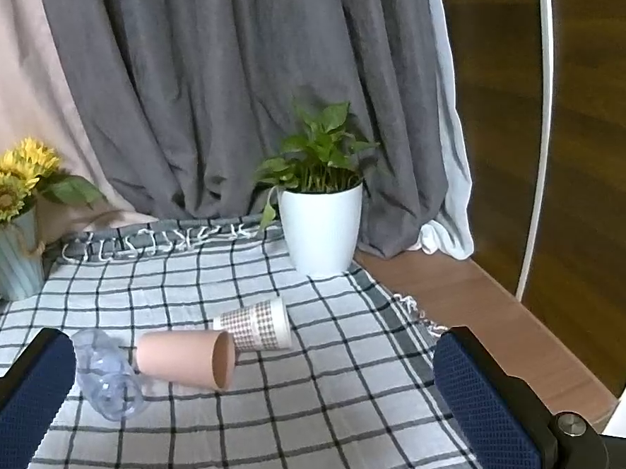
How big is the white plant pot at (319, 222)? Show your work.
True size ≈ 12.1 cm
Edges: (284, 235), (358, 230)
Apparent size = √((358 - 284)² + (235 - 230)²) = 74 px
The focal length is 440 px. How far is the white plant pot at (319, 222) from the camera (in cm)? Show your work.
Distance = focal length · true size / apparent size = 440 · 12.1 / 74 = 71.9 cm
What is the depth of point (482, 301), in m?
0.60
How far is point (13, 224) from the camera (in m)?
0.65
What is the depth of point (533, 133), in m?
0.51
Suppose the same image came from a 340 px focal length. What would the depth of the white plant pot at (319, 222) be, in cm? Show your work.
Distance = focal length · true size / apparent size = 340 · 12.1 / 74 = 55.6 cm
